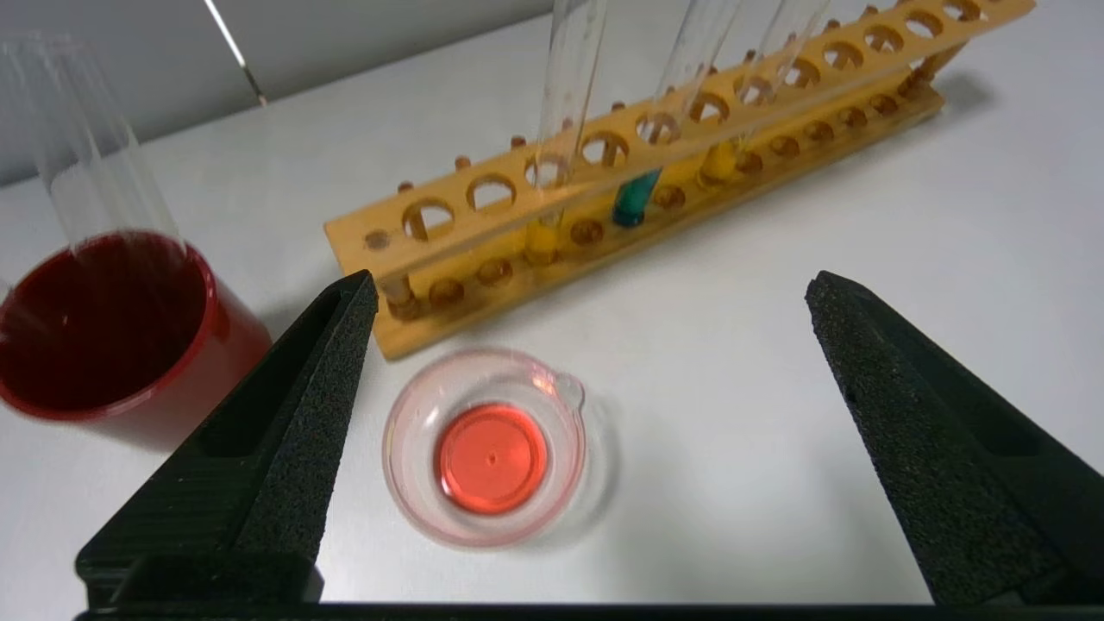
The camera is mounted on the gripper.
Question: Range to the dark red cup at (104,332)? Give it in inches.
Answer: The camera is 9.8 in from the dark red cup at (104,332).

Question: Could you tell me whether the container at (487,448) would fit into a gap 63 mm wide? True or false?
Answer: False

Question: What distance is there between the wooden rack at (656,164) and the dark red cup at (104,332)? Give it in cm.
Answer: I get 26.5 cm.

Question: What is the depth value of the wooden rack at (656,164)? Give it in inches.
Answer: I'd say 10.6 in.

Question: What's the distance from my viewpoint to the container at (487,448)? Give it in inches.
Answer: That's 11.2 in.

